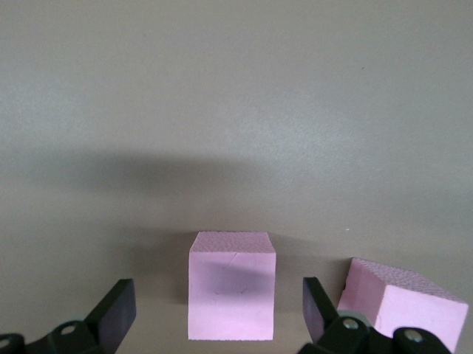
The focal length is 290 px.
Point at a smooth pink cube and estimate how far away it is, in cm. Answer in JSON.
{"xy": [231, 284], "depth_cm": 19.4}
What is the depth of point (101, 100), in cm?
23.9
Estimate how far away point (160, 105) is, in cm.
24.0
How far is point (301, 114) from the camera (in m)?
0.241
